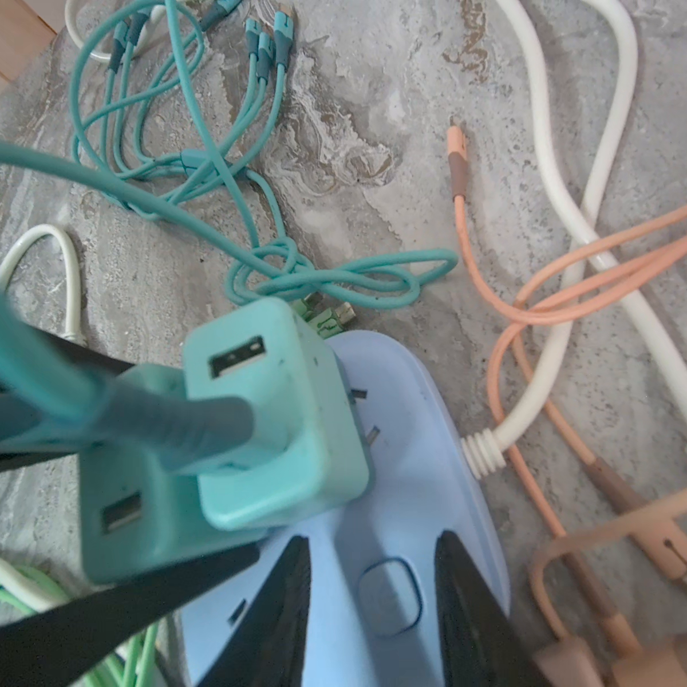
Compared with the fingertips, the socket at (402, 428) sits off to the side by 1.0 cm right.
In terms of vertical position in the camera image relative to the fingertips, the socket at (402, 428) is further up.
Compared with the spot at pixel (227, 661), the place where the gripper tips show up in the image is higher.
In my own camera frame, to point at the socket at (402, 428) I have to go up.
